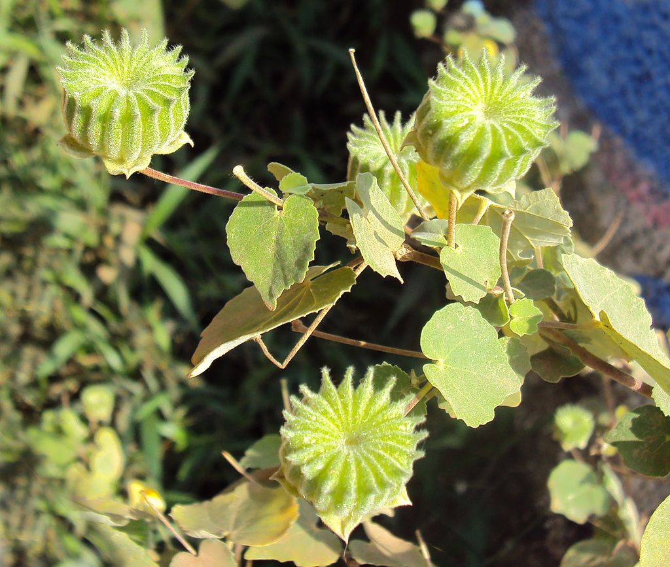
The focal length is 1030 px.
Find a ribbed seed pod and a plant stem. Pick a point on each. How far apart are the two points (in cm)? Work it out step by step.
Ribbed seed pod: pixel (349, 450), depth ≈ 13.0 cm
Plant stem: pixel (384, 138), depth ≈ 13.4 cm
Difference across the image ≈ 4.0 cm
Depth difference = 13.4 - 13.0 = 0.4 cm
Straight-line distance = sqrt(difference across the image^2 + depth difference^2) = sqrt(4.0^2 + 0.4^2) = 4.0 cm
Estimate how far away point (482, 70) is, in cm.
12.9
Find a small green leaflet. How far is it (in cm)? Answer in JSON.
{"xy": [262, 318], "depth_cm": 14.3}
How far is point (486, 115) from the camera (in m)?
0.13
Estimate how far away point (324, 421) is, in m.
0.13
